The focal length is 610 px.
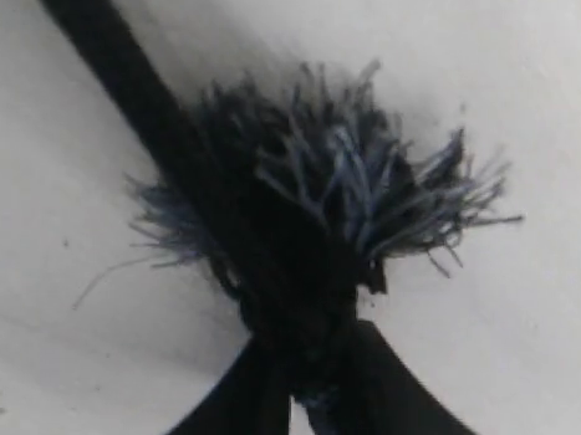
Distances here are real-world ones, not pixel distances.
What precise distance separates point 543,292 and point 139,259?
0.299 feet

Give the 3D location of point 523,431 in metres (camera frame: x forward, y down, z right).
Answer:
(0.162, 0.057, 0.061)

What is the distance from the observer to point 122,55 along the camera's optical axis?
98mm

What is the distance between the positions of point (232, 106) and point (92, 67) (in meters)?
0.023

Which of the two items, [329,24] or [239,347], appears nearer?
[329,24]

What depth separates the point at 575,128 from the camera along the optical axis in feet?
0.406

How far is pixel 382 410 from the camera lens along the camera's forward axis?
8.2 centimetres

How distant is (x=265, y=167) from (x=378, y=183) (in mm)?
21

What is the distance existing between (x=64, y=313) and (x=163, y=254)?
2.3cm

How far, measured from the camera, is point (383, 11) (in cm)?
10.5

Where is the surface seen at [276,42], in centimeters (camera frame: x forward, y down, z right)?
(10.4, -3.0, -0.2)

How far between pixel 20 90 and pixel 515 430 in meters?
0.142

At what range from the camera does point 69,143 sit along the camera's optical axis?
0.105 m

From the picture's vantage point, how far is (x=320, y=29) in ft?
0.343

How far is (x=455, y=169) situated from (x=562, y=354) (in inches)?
2.53

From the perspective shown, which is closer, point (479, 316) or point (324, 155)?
point (324, 155)

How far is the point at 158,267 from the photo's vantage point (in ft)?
0.390

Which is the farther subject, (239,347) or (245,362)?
(239,347)

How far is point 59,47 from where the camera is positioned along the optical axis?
0.098 m

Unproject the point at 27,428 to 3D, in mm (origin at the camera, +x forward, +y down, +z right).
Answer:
(129, 44, -55)

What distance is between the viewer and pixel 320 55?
0.349 ft
